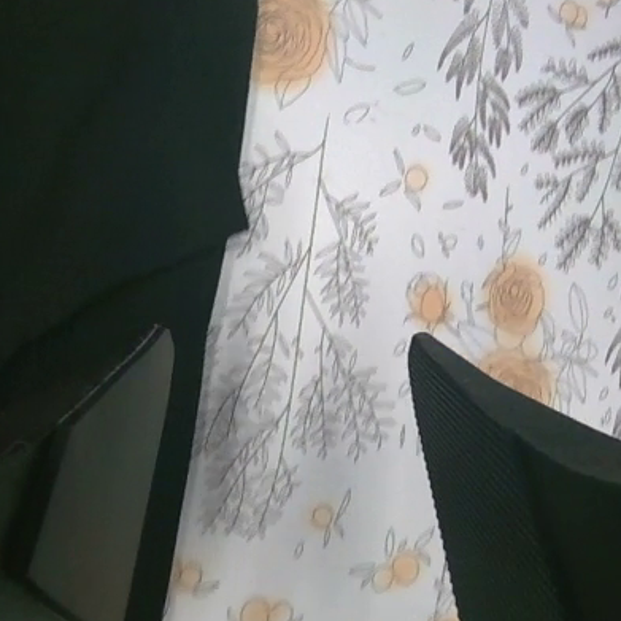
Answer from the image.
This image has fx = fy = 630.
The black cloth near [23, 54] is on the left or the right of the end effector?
left
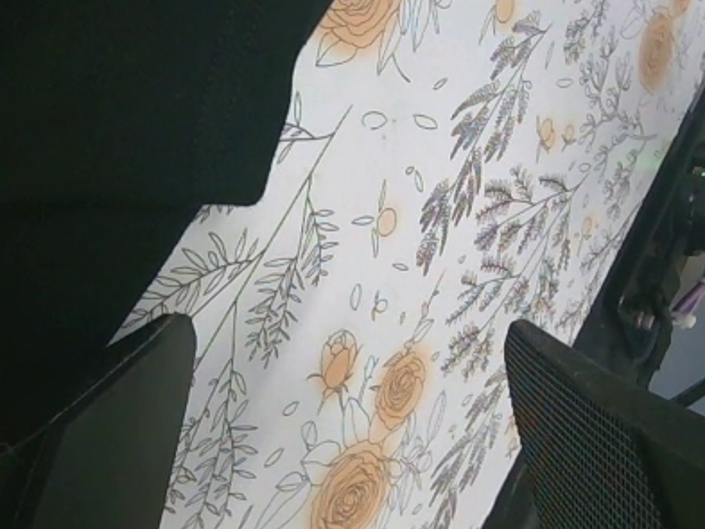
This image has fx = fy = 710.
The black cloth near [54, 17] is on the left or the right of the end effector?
left
